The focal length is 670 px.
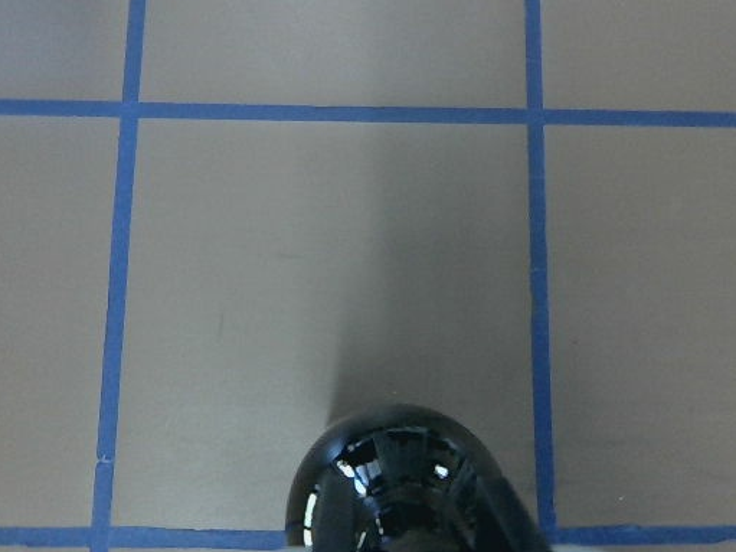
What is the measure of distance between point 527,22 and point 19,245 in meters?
0.33

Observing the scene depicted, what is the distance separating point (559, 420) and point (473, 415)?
4.9cm

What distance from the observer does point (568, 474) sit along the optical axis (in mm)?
371

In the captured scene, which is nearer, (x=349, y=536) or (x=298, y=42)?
(x=349, y=536)

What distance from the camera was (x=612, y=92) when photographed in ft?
1.32

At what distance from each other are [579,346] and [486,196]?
10.2 centimetres

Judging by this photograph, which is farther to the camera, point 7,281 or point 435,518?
point 7,281

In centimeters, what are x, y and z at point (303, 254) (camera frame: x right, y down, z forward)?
(-3.7, -1.2, 38.3)

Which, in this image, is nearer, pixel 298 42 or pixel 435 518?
pixel 435 518

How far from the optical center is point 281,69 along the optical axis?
0.40 meters

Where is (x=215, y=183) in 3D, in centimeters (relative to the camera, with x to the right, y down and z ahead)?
(-8.9, -5.4, 38.7)

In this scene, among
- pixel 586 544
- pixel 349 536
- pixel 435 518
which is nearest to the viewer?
pixel 349 536

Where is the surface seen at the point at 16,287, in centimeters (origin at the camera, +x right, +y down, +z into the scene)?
(-19.8, 0.6, 37.4)

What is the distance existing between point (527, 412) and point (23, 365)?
28.2cm

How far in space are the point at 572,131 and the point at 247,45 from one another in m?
0.20

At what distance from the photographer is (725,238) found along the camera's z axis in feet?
1.29

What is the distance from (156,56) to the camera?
0.40 meters

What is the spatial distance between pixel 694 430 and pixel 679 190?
13.9cm

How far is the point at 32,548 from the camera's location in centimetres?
35.5

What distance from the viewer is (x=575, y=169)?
39.6 centimetres

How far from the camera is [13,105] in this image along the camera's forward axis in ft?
1.28

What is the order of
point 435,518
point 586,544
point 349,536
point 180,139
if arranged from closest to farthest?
point 349,536 < point 435,518 < point 586,544 < point 180,139

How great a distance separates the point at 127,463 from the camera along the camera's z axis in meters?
0.36
